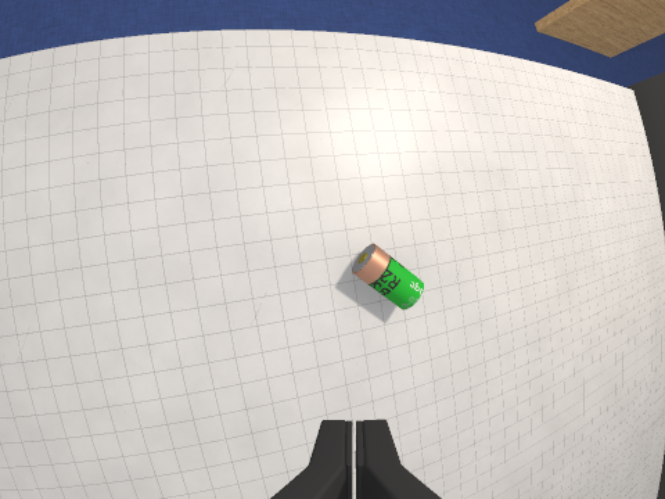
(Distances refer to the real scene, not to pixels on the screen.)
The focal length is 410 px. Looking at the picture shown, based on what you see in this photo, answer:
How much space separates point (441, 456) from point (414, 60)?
0.444 meters

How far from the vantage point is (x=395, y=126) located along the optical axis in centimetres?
40.5

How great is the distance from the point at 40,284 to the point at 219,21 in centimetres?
110.2

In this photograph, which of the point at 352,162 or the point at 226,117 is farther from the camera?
the point at 352,162

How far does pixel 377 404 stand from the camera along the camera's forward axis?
37.5 cm

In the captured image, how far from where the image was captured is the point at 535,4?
1.649 m

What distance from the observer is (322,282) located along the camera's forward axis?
365 mm

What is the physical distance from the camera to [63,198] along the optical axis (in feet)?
0.954

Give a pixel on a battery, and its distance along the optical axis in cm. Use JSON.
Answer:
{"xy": [388, 276], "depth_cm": 35.3}

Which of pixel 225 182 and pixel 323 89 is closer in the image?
pixel 225 182

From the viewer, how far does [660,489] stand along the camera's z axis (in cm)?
59.6

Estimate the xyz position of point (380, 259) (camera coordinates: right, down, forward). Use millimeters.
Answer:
(41, 9, 351)

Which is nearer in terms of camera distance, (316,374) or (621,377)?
(316,374)

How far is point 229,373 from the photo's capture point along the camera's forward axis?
13.00 inches

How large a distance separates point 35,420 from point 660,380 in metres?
0.961

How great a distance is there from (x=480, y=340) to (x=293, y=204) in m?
0.251

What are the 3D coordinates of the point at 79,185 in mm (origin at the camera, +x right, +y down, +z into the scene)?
(-214, -55, 297)

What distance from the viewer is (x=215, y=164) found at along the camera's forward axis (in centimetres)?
34.0
